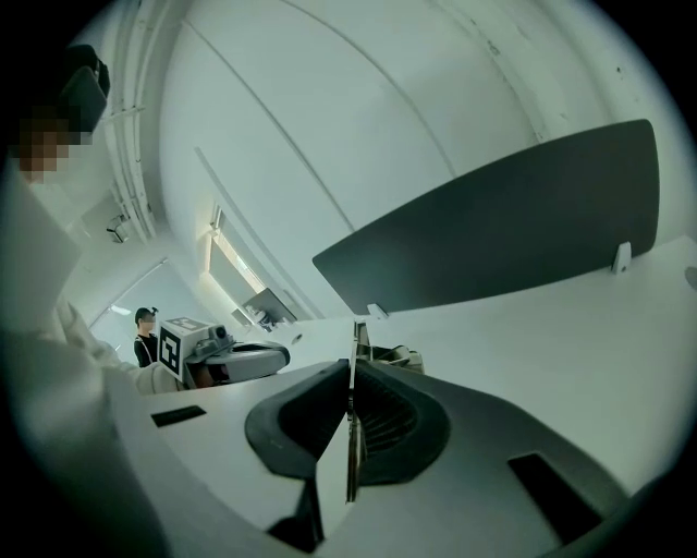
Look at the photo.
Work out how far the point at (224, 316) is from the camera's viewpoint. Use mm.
2267 mm

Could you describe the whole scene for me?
The camera looks past dark gripper jaws over a white tabletop with a dark grey panel standing along it. On the left, a person wearing headgear is close to the camera, near a second device carrying a black-and-white square marker. Another person in dark clothing stands farther back in the white-walled room.

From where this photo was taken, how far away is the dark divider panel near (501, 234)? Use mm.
212 mm

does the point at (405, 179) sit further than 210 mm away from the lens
yes

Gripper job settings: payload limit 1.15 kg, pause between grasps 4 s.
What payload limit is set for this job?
1.15 kg

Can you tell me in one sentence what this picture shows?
A fisheye view from a gripper shows a white table with a dark divider panel, another handheld device with a black-and-white marker, and people in a white room.

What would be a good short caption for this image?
Gripper's view across a white table

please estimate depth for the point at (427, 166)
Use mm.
309 mm

